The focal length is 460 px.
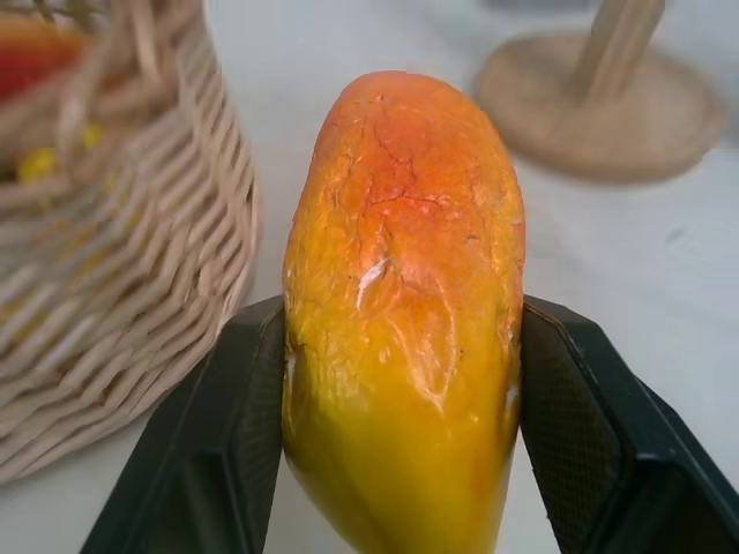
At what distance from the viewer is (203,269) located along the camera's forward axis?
0.442ft

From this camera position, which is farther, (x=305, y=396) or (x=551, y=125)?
(x=551, y=125)

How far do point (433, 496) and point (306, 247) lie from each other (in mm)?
44

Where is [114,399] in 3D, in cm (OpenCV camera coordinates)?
(-7.2, 3.6, 13.1)

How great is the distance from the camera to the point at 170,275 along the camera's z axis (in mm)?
120

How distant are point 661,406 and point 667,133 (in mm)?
240

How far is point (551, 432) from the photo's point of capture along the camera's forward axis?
0.07m

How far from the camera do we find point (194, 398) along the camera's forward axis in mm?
61

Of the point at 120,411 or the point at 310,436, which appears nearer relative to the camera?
the point at 310,436

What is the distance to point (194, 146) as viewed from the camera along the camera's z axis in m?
0.12

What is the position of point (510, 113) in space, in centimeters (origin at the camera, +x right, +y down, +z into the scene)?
(8.2, -9.1, 25.2)

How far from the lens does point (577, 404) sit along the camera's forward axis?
63mm

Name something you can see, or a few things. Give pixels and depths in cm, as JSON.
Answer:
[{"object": "mango", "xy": [403, 300], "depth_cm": 7.0}]

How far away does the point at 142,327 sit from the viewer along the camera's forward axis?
0.12m

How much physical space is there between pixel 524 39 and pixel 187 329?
0.892 ft

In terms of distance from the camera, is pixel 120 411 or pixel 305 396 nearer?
pixel 305 396

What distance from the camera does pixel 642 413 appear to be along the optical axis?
60 millimetres

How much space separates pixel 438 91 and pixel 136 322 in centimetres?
9.5
